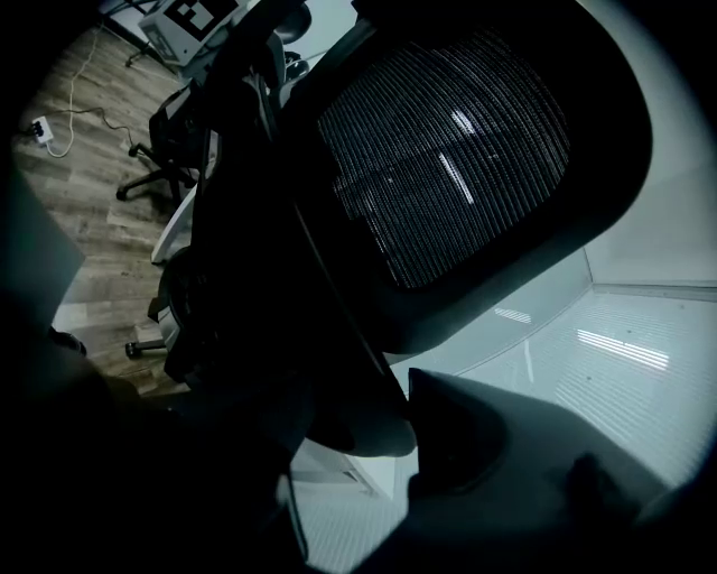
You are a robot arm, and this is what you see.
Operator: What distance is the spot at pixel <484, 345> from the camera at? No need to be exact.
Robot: It's roughly 81 centimetres from the lens.
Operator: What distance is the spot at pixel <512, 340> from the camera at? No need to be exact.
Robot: It's roughly 76 centimetres from the lens.
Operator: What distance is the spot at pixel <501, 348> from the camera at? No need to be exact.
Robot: It's roughly 77 centimetres from the lens.
